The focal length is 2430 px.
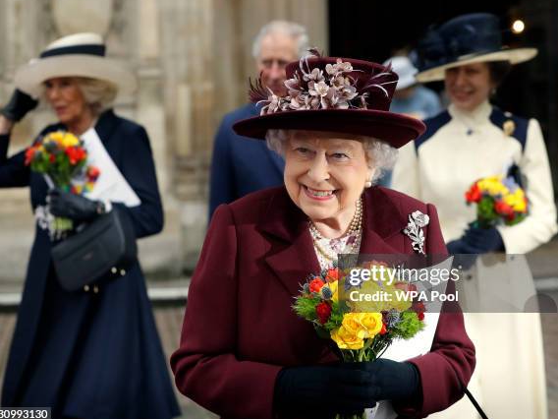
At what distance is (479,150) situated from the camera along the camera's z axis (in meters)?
9.52

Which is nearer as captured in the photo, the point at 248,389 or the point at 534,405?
the point at 248,389

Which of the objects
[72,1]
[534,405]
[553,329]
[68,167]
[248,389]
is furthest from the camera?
[72,1]

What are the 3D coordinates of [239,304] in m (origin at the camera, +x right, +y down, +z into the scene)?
(-0.09, 0.22, 5.58)

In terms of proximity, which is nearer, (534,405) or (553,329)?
(534,405)

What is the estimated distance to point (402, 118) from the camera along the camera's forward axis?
5.59 metres

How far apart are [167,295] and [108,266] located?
37.2 feet

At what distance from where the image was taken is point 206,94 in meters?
24.7

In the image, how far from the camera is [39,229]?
10.6 m

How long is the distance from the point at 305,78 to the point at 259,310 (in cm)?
55

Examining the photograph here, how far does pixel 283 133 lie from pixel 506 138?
12.5ft

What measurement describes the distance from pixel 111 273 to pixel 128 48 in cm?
1397

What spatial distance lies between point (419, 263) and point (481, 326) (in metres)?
3.23

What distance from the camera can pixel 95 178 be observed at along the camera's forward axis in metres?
10.6

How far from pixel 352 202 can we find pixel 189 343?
0.55m

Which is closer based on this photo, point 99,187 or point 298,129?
point 298,129

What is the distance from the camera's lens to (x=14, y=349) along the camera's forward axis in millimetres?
10361

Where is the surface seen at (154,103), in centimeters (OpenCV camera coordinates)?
(-124, -106, 2436)

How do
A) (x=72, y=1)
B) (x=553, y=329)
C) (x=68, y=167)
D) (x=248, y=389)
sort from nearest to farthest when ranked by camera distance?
1. (x=248, y=389)
2. (x=68, y=167)
3. (x=553, y=329)
4. (x=72, y=1)

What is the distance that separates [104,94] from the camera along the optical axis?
434 inches

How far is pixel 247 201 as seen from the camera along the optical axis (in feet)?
19.3

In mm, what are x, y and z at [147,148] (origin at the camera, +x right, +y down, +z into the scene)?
(-583, -273, 10814)

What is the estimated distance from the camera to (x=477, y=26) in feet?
30.9
